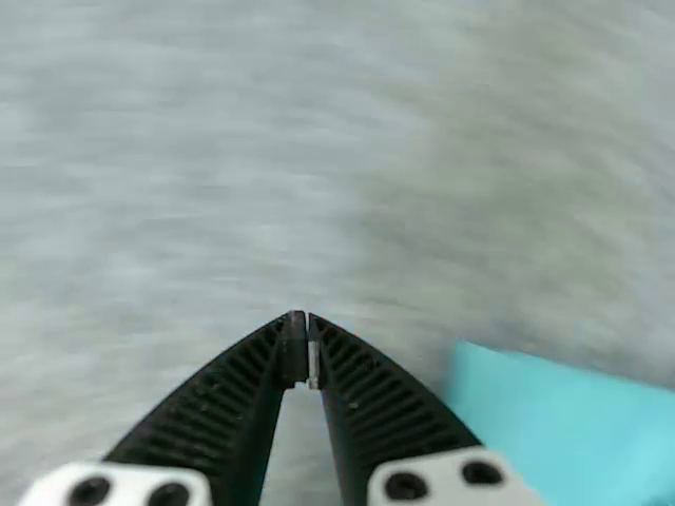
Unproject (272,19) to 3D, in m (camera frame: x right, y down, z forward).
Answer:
(-0.018, -0.077, 0.162)

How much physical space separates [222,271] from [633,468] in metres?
0.198

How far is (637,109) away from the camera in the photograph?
185mm

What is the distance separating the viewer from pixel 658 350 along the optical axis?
20.3 centimetres

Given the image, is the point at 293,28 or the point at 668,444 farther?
the point at 668,444

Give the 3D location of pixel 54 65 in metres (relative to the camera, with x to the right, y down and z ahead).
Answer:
(-0.087, -0.058, 0.155)

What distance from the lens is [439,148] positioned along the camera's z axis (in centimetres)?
17.7

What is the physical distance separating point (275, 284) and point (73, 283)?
69 mm

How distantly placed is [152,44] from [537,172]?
145mm

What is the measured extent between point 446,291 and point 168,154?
0.114 meters

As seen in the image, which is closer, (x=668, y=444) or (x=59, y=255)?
(x=59, y=255)

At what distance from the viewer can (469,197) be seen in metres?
0.182

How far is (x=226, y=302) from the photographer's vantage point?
0.175 meters

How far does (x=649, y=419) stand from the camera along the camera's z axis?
206 mm

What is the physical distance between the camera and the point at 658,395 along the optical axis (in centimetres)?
20.5

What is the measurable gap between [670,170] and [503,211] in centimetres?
7.1

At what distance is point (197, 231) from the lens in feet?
0.555

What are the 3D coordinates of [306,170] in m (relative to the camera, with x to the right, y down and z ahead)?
(-0.007, -0.028, 0.171)

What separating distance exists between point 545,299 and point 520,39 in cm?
10.0

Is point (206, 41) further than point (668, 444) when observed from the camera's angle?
No

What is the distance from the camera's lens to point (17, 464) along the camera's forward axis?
17.5cm
